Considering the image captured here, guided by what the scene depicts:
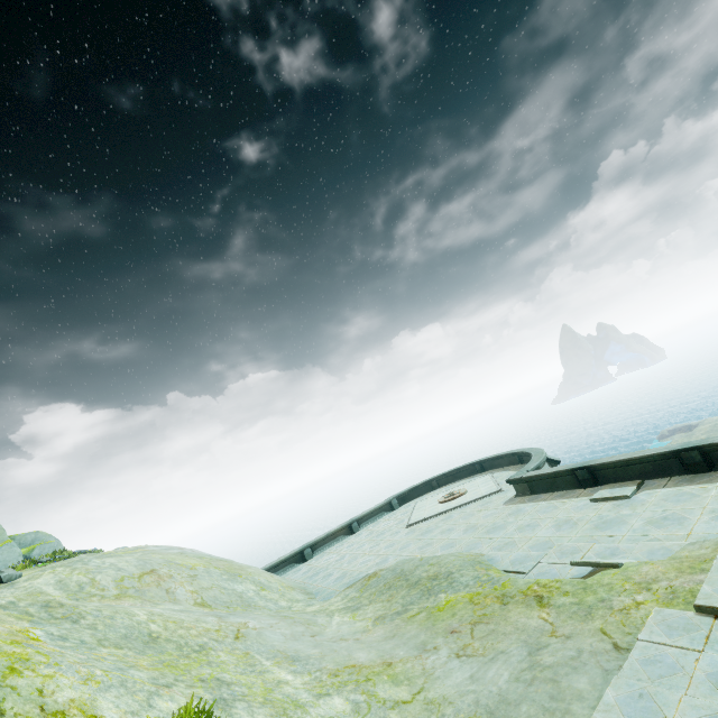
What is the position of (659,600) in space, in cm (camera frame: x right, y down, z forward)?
(506, 408, 605)

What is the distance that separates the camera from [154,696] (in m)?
5.14

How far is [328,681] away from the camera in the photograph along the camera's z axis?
6.75 metres

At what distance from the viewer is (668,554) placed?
795 cm

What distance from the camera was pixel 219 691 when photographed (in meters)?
5.83

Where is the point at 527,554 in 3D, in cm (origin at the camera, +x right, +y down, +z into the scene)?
(501, 581, 1065)

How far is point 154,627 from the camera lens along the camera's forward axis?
292 inches

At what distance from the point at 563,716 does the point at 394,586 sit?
7.54 m

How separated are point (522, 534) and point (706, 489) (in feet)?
17.8

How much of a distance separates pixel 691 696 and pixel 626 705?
71 centimetres

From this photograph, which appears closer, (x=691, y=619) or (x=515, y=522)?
(x=691, y=619)

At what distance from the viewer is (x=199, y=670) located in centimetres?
641

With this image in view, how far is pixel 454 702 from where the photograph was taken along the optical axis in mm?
5719

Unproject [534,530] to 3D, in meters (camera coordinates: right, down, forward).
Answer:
(6.18, 6.02, 12.64)

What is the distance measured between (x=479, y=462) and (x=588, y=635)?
859 inches

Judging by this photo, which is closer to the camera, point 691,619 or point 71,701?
point 71,701

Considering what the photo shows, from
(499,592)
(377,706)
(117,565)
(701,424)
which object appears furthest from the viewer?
(701,424)

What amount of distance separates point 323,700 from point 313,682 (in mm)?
688

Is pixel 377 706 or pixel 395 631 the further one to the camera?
pixel 395 631

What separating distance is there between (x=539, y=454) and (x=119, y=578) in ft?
65.0

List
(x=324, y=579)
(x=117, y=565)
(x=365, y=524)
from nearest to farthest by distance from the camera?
(x=117, y=565)
(x=324, y=579)
(x=365, y=524)

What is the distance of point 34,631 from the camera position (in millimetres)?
5711

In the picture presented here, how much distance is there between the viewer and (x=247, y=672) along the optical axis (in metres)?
6.84
